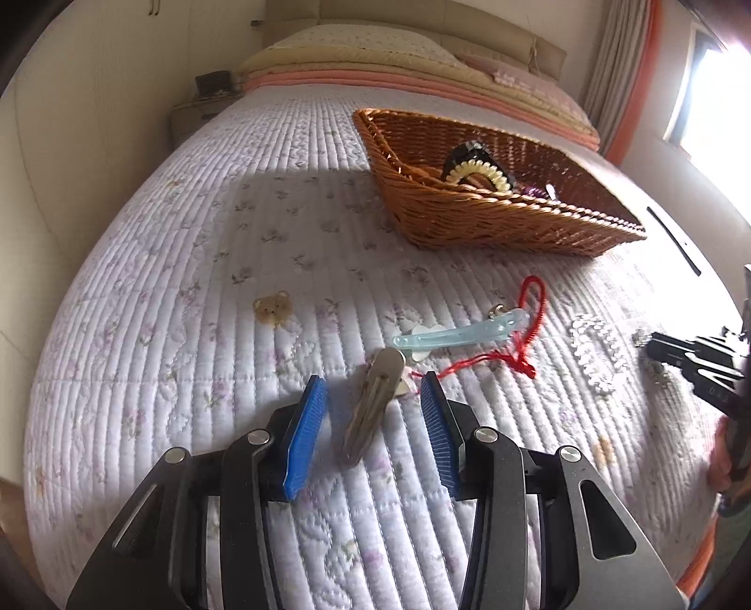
If I'm looking through this camera, how far away is the metal clip seen at (384,376)? Report lengths in cm. Answer: 12.4 cm
For a 3 cm opening, is the metal clip seen at (384,376) narrow enough? Answer yes or no. Answer: yes
What distance separates the brown wicker basket seen at (408,147) from the camera? Report lengths in cm. Answer: 26.6 cm
